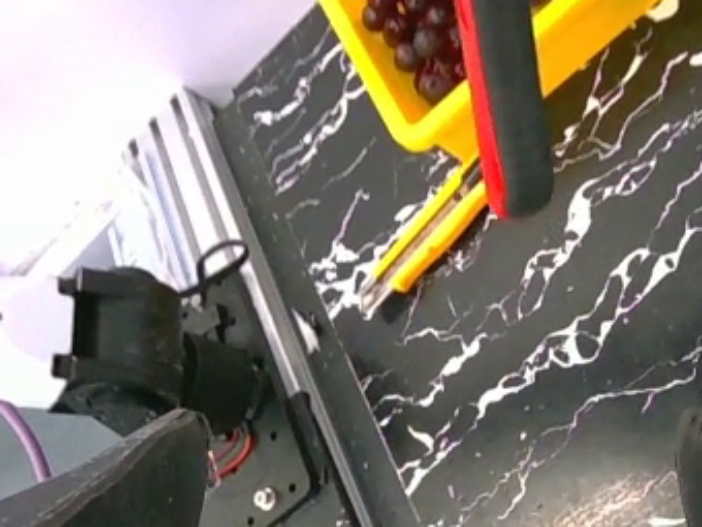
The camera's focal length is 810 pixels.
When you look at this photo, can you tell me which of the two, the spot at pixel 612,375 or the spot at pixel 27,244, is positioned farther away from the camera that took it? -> the spot at pixel 27,244
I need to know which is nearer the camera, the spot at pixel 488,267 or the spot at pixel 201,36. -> the spot at pixel 488,267
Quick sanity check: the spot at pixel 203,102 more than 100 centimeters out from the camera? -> no
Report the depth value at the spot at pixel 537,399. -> about 43.3 centimeters
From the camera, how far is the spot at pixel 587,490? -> about 39.7 centimeters
